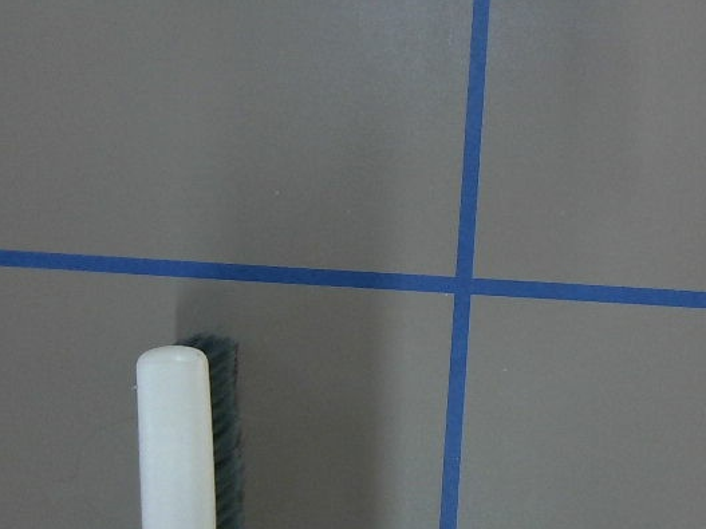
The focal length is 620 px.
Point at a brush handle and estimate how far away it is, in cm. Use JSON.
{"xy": [173, 376], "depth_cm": 32.0}
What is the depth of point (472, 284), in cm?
36.9
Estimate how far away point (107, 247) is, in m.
0.379
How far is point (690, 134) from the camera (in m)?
0.364
